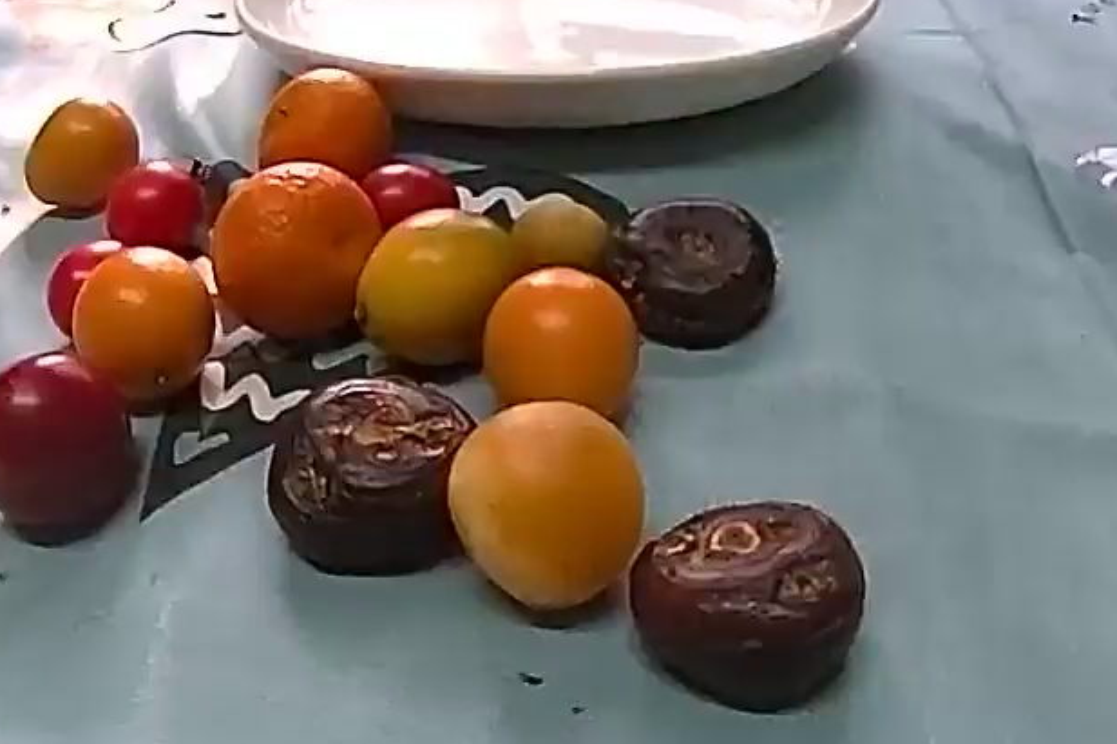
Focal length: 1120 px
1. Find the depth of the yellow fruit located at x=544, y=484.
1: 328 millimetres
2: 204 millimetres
2
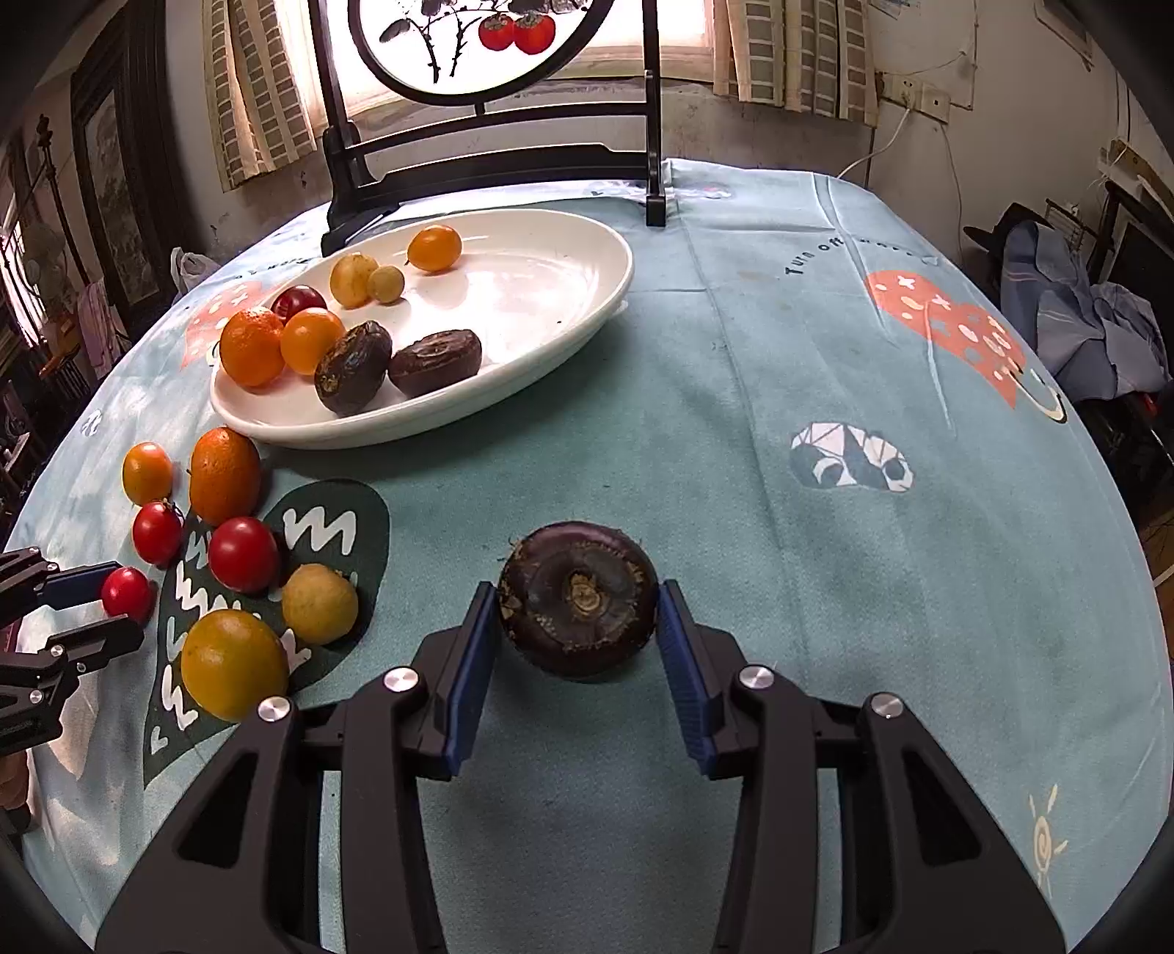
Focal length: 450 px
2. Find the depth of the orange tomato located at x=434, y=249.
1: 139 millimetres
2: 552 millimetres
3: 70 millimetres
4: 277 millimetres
4
